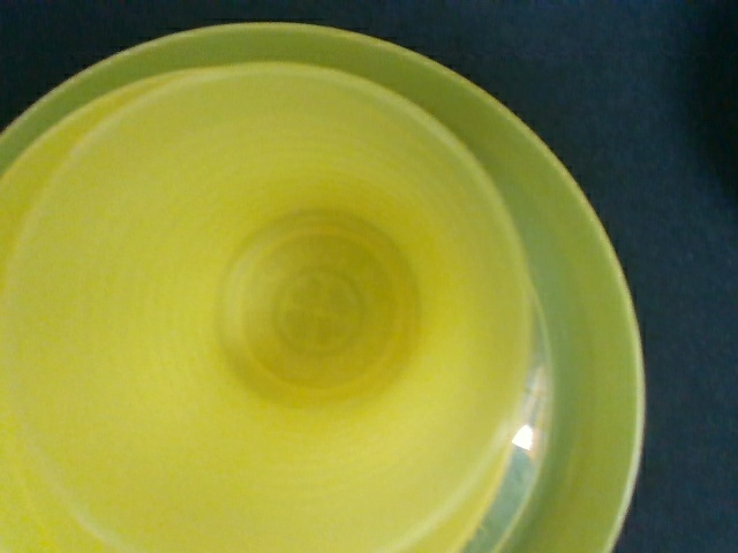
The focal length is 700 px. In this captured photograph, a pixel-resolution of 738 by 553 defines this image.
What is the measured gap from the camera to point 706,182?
190mm

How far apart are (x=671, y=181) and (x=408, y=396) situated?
3.60 inches

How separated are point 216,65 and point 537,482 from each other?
0.449 feet

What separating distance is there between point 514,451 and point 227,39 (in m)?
0.129

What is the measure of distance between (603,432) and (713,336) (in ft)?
0.141

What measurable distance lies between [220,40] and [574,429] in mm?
133

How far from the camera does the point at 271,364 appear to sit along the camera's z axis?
0.189 metres

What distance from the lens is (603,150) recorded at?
0.191 metres

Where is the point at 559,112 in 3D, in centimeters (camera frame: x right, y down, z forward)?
(5.1, -4.5, 19.1)

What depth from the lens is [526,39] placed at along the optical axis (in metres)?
0.191

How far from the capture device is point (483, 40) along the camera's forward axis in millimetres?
191

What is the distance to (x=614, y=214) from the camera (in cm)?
19.1

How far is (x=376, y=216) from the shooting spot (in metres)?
0.185

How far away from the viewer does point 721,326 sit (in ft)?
0.626

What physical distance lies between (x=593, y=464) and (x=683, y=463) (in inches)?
1.23

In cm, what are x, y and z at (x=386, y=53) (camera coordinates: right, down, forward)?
(0.4, -5.5, 17.2)

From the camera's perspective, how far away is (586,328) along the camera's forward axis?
179 mm

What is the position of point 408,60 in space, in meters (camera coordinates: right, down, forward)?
(0.009, -0.053, 0.172)
